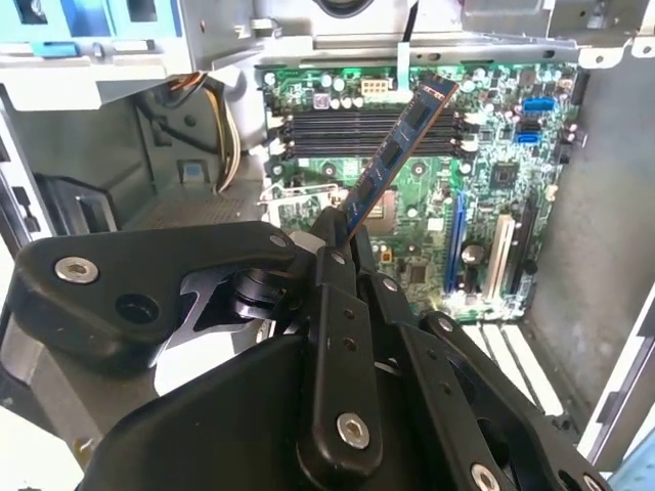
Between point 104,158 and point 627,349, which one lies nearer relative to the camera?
point 627,349

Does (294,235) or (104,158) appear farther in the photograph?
(104,158)

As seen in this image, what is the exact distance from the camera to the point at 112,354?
64 mm

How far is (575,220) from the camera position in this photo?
12.82 inches

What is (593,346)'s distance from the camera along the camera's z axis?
0.306 m

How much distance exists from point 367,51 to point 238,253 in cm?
26.0

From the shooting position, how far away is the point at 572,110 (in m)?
0.313

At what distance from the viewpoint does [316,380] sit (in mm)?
69

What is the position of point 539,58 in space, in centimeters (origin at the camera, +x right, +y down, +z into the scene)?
(16.2, -14.2, 30.5)

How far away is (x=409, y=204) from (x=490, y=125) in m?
0.090

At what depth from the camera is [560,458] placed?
80mm

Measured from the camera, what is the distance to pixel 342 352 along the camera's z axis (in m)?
0.078

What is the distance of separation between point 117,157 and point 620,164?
1.172 ft

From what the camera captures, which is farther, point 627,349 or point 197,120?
point 197,120

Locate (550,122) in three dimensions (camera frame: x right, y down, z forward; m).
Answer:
(0.177, -0.097, 0.318)

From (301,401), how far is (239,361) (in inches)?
0.55

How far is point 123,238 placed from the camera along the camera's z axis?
0.269ft

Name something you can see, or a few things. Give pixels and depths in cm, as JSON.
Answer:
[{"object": "ram", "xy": [398, 153], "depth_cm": 13.9}, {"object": "green motherboard", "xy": [490, 206], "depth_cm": 35.4}]
